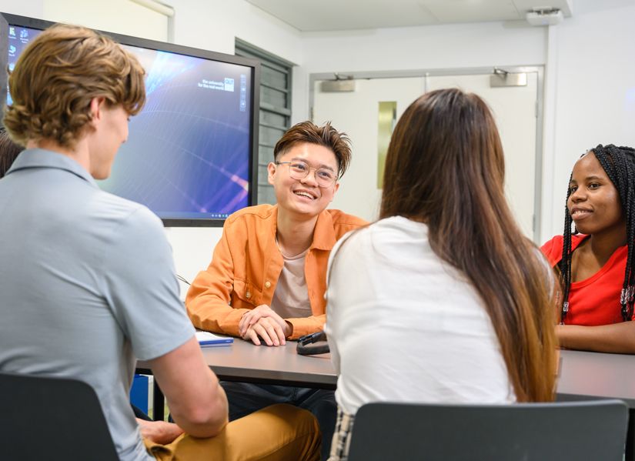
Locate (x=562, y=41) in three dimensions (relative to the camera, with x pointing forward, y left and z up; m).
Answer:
(5.57, -1.84, 1.42)

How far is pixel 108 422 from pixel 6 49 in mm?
1726

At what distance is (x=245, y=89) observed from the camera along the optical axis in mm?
3217

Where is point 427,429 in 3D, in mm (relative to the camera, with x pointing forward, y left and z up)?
(1044, -155, -280)

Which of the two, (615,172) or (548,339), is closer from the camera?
(548,339)

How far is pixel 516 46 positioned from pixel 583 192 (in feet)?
12.2

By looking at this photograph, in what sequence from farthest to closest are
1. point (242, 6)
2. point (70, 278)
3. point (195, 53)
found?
point (242, 6) → point (195, 53) → point (70, 278)

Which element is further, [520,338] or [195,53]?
[195,53]

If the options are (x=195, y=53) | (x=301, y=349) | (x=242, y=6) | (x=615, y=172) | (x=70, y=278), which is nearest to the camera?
(x=70, y=278)

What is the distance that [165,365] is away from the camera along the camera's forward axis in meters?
1.20

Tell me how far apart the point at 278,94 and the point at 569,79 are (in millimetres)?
2355

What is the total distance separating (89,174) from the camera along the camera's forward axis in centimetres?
125

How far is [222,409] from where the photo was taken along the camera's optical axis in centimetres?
134

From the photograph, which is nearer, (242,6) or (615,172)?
(615,172)

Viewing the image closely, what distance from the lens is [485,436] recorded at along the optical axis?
3.43 feet

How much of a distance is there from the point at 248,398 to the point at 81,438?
37.9 inches

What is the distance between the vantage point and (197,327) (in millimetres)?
2164

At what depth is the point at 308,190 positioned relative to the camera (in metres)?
2.40

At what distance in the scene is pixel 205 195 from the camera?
10.3 feet

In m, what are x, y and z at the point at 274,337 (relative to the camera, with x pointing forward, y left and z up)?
(1.98, 0.12, -0.29)

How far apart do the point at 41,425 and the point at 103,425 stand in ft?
0.33

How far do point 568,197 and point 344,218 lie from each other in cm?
74

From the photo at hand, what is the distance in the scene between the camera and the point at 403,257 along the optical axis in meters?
1.20
